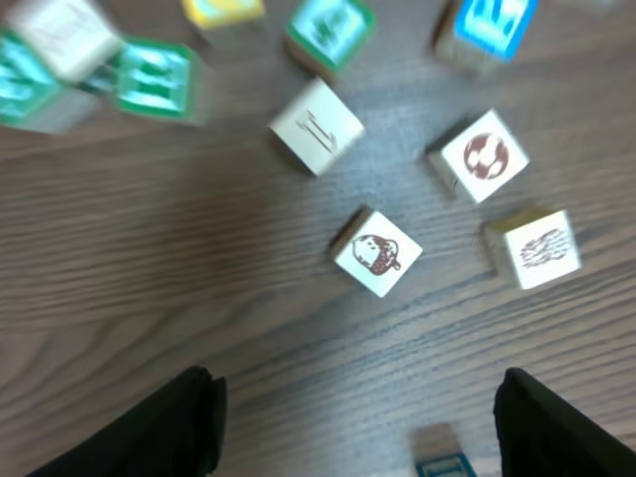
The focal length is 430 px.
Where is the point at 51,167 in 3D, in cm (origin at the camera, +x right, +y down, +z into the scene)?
(-13.3, -3.5, 22.2)

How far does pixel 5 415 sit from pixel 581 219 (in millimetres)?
329

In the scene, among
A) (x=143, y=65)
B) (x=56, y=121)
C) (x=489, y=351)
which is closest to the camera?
(x=143, y=65)

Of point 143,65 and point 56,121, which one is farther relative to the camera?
point 56,121

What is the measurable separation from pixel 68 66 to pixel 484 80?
7.55 inches

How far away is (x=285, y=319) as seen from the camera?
234 mm

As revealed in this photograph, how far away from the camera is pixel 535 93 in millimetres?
217

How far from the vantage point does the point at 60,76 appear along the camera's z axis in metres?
0.186

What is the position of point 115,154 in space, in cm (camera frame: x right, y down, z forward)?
(-10.1, -4.2, 22.1)

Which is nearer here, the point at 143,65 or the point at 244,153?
the point at 143,65

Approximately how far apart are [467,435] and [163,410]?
8.61 inches

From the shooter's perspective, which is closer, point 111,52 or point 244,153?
point 111,52

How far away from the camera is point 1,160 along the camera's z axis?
0.222 m

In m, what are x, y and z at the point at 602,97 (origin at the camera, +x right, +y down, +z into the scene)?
(0.150, -0.075, 0.217)

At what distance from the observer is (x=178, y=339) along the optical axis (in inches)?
9.25

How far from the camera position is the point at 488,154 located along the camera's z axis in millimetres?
191

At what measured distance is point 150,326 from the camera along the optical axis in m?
0.234

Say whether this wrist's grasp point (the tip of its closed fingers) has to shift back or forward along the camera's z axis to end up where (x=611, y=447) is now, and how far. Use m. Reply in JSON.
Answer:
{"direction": "back", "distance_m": 0.037}

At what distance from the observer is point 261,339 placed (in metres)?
0.235

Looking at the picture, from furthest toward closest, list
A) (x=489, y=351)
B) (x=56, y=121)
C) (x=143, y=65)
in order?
(x=489, y=351) → (x=56, y=121) → (x=143, y=65)

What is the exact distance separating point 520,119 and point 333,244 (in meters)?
0.118

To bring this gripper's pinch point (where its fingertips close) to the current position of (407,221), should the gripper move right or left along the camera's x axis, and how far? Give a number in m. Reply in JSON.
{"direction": "right", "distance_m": 0.042}

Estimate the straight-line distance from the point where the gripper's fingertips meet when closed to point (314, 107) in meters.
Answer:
0.129

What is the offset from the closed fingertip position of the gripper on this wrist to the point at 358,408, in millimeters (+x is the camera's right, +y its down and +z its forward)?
(18, 62, 146)

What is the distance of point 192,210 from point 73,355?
10.2 centimetres

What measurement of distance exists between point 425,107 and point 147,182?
0.481 feet

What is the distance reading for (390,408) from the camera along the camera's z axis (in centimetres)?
24.1
